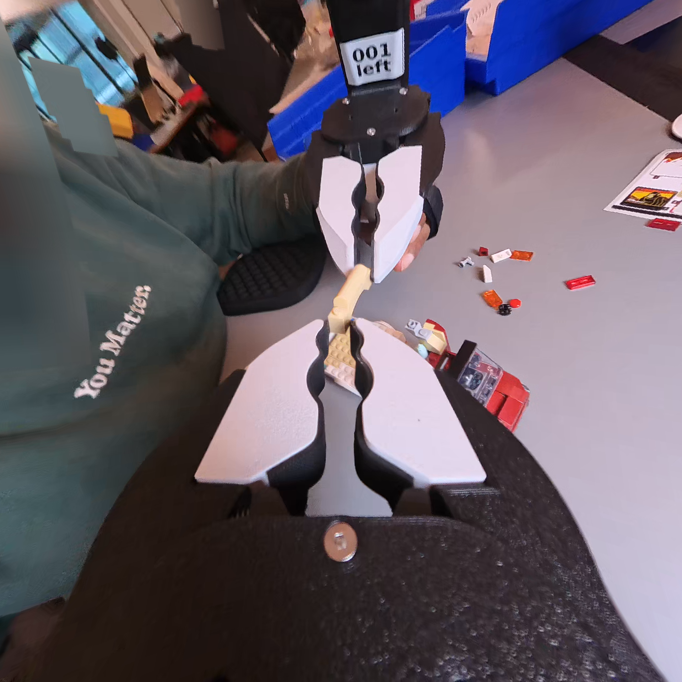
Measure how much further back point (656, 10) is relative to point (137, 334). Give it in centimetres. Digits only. 7.0
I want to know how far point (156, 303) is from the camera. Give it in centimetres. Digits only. 32.7
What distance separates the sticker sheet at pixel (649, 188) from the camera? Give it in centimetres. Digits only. 24.7
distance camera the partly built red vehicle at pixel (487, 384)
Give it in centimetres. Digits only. 18.0
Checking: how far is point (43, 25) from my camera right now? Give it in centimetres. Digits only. 356.0
